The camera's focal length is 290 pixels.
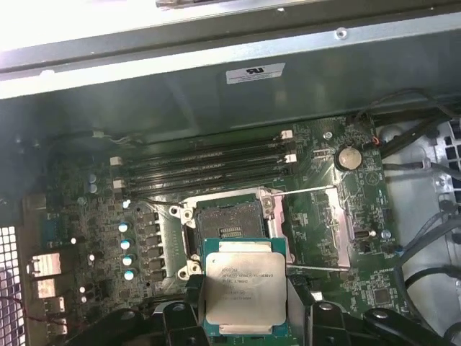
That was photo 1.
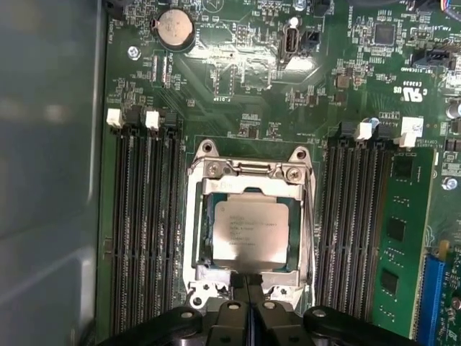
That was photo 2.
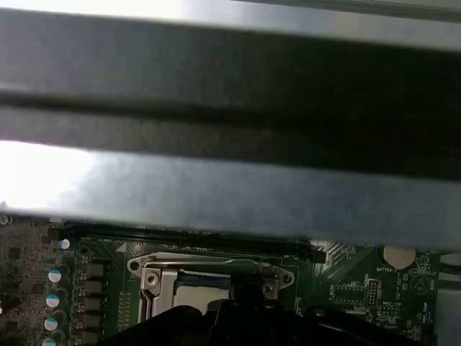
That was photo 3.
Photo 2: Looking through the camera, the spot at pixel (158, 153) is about 16.7 cm away.
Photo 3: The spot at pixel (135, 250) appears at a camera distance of 17.5 cm.
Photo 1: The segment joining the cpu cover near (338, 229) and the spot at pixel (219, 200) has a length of 10.8 cm.
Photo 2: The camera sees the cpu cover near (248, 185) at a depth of 16.4 cm.
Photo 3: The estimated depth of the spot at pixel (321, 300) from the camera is 17.7 cm.
